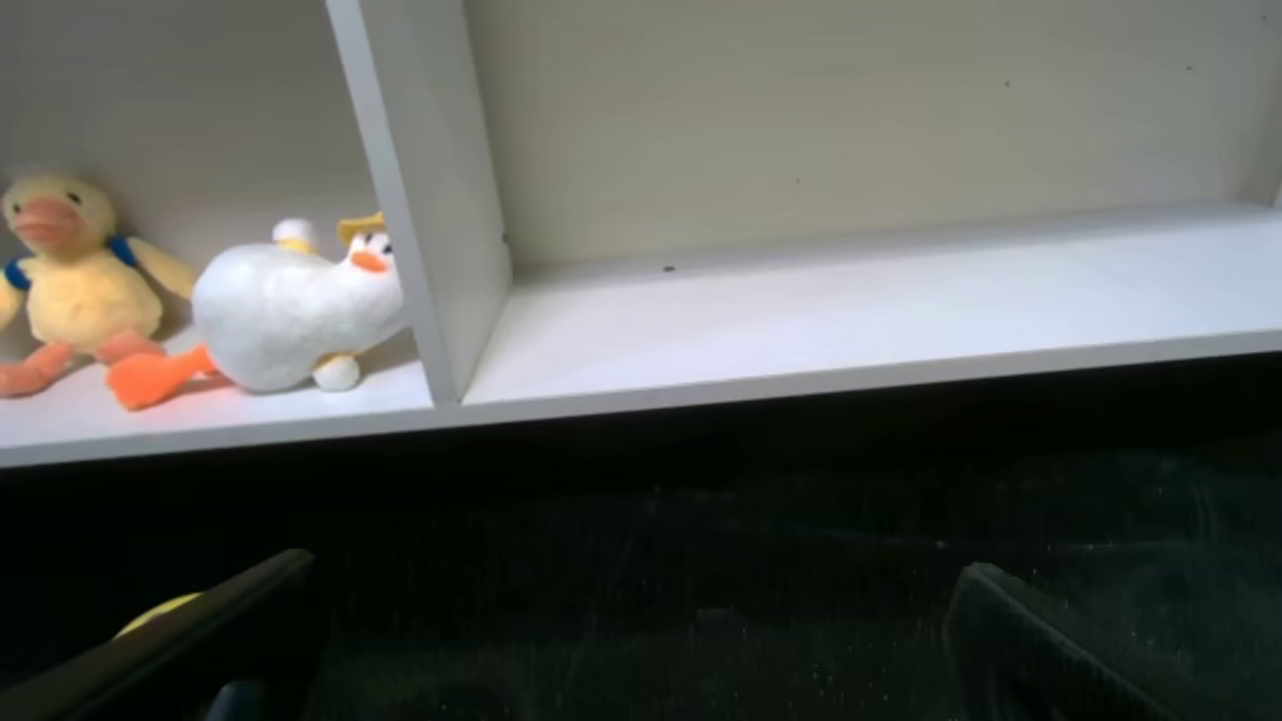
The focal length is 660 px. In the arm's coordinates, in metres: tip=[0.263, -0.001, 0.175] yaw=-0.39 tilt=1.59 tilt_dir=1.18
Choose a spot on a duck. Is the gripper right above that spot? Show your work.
Duck: at (291, 309)
Spot straight below the gripper: below the picture
Error right in the picture ≈ -0.177 m
Error up in the picture ≈ 0.216 m
Picture right, in the arm's axes = (cos(yaw), sin(yaw)) = (cos(-0.39), sin(-0.39)) = (0.925, -0.380)
Picture up, in the arm's axes = (-sin(yaw), cos(yaw)) = (0.380, 0.925)
Move = error right · picture right + error up · picture up = -0.177 · (0.925, -0.380) + 0.216 · (0.380, 0.925) = (-0.082, 0.267) m
Target = tip + move = (0.263, -0.001) + (-0.082, 0.267) = (0.181, 0.266) m
Distance to move = √((-0.082)² + 0.267²) = 0.279 m
Lined up (within 0.02 m)? 0.279 ≥ 0.02, so no
